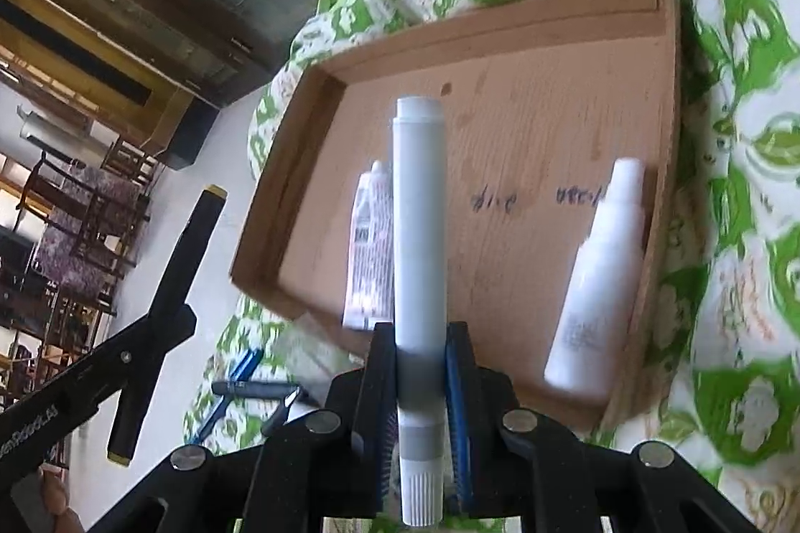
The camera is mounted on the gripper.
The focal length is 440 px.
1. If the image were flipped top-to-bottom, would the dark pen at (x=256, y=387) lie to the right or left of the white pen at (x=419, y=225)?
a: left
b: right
a
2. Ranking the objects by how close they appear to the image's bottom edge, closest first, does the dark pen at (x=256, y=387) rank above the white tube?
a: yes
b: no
a
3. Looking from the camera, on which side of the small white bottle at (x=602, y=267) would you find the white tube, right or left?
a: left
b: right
a
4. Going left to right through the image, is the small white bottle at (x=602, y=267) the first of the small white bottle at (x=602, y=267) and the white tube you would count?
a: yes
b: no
b
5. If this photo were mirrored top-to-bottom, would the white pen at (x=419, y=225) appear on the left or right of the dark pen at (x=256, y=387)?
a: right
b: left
a
